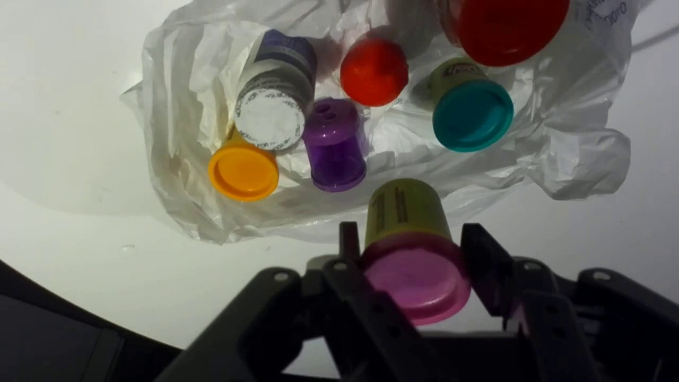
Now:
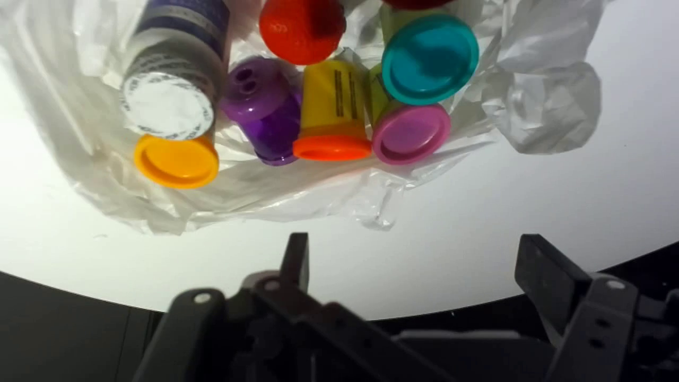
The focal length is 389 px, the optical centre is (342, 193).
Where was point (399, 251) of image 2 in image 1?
hidden
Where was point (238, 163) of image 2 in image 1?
[283, 189]
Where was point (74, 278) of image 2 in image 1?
[84, 287]
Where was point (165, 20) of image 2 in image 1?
[280, 55]
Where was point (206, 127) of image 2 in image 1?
[293, 142]
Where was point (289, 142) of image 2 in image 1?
[340, 173]
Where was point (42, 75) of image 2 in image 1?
[165, 83]
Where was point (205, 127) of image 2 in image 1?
[292, 141]
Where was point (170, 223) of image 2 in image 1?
[214, 232]
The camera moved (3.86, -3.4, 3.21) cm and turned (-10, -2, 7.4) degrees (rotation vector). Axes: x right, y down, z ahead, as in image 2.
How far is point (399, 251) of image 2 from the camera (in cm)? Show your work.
Match in image 1: hidden, so can't triangulate
Depth by eye: about 52.5 cm
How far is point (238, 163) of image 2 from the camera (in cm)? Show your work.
Match in image 1: (283, 189)
Lens distortion: small
Corrected for the turn = (283, 189) rotated by (10, 2, -7.4) degrees = (292, 128)
Parallax in x = 292 - 238 = 54 px
Pixels from centre = 292 - 342 = -50 px
Depth = (focal length * move right - pixels from centre * move ahead) / parallax = (389 * 3.86 - (-50) * 3.21) / 54 = (1501.54 - (-160.5)) / 54 = 1662.04 / 54 = 30.8 cm
